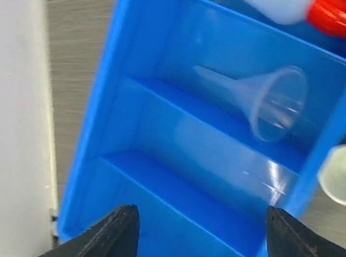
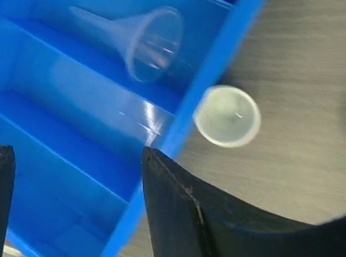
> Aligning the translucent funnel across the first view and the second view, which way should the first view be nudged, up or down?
up
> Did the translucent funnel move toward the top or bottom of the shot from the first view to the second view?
top
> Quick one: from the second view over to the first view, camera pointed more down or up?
up
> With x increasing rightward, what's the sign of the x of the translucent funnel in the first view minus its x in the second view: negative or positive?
positive
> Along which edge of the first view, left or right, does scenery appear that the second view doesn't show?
left
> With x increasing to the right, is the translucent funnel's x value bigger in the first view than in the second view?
yes
